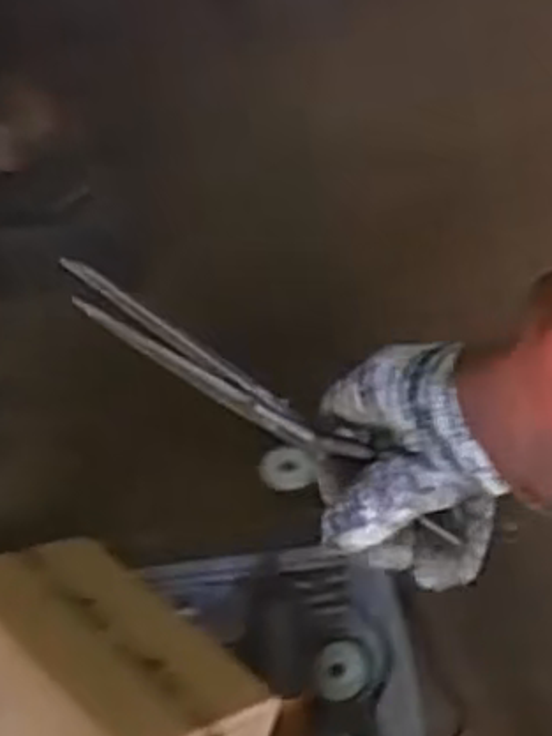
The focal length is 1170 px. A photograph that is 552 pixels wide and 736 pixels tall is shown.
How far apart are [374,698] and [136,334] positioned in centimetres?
71.1

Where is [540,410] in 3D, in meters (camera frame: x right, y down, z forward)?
(0.107, 0.017, 0.474)

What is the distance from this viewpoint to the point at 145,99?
6.287ft

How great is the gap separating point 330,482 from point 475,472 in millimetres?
97

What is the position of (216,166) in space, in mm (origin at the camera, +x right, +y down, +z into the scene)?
(-105, -351, 2035)

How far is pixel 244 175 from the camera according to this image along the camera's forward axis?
2062 millimetres

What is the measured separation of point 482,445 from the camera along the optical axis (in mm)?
484

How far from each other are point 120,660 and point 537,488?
53.6 centimetres

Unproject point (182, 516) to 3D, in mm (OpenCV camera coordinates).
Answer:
(-112, 178, 1394)

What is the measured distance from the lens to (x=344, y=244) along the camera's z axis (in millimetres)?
2143

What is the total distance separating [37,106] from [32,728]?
0.862 metres

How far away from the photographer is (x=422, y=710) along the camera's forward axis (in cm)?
116.6

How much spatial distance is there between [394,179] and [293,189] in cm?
18.3

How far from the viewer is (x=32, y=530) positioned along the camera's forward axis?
1370 millimetres

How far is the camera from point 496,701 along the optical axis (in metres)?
1.187

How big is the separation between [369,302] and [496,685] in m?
1.107

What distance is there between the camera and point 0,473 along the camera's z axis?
132.6 cm

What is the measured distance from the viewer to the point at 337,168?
209.1 centimetres
